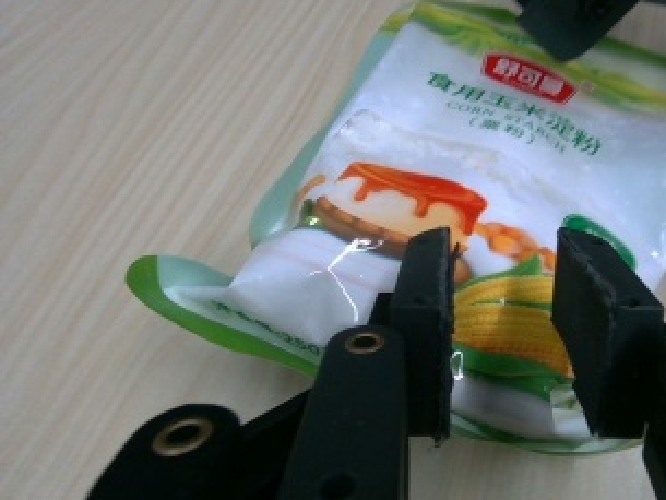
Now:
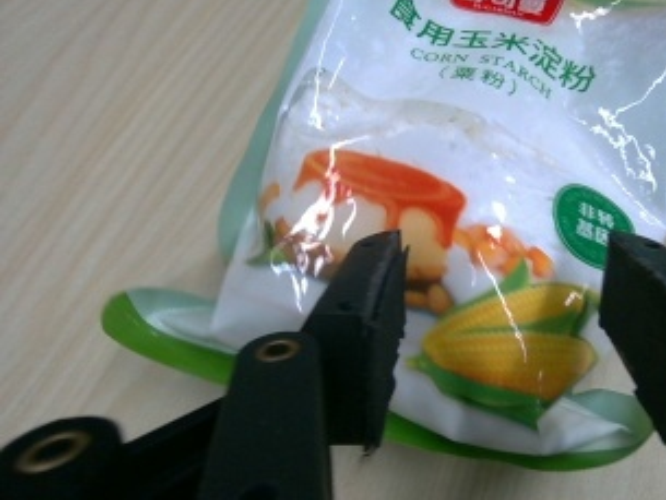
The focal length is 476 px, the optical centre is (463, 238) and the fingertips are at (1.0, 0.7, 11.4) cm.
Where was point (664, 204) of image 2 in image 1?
[660, 244]
